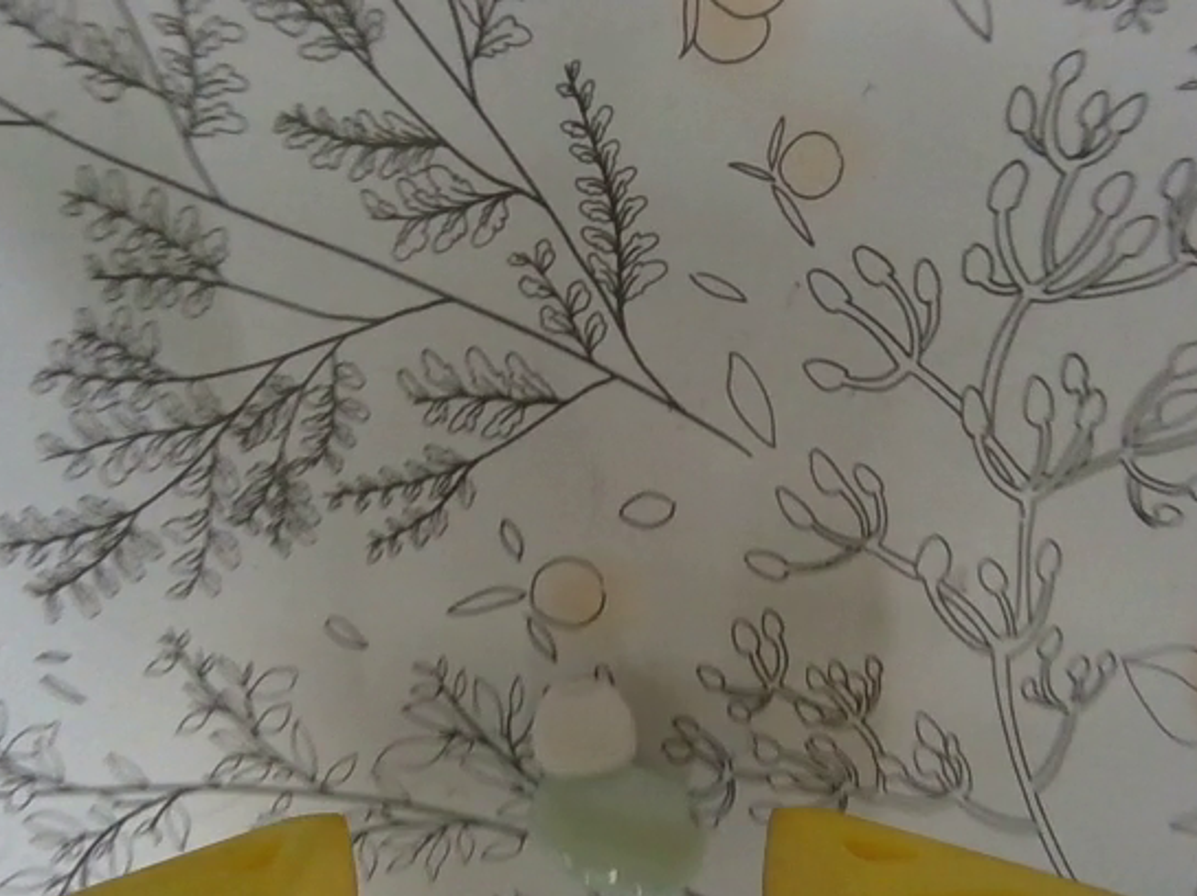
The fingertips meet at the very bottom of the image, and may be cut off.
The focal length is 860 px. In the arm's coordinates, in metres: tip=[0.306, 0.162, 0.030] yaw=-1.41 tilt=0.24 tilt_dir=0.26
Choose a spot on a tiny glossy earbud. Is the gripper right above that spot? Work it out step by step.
Tiny glossy earbud: at (611, 804)
Going straight down, the gripper lands at: (562, 834)
Offset right in the image ≈ 0.006 m
Offset up in the image ≈ 0.003 m
Image right, in the arm's axes = (cos(yaw), sin(yaw)) = (cos(-1.41), sin(-1.41)) = (0.160, -0.987)
Image up, in the arm's axes = (-sin(yaw), cos(yaw)) = (0.987, 0.160)
Move = offset right × image right + offset up × image up = 0.006 × (0.160, -0.987) + 0.003 × (0.987, 0.160) = (0.004, -0.005) m
New position = tip + move = (0.306, 0.162) + (0.004, -0.005) = (0.310, 0.157) m
Distance to move = √(0.004² + (-0.005)²) = 0.006 m
Lined up (within 0.02 m)? 0.006 < 0.02, so yes
